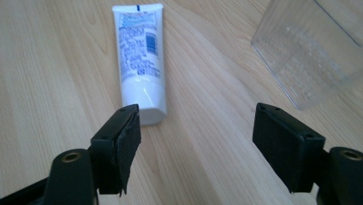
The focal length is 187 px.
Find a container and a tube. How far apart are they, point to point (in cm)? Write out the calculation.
Container: at (310, 47), depth ≈ 15.4 cm
Tube: at (141, 64), depth ≈ 16.6 cm
Offset in the image plane ≈ 14.4 cm
Depth offset = 16.6 - 15.4 = 1.2 cm
Straight-line distance = √(offset in the image plane² + depth offset²) = √(14.4² + 1.2²) = 14.4 cm
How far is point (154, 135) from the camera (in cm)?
17.7
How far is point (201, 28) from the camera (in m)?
0.230
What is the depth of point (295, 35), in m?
0.163
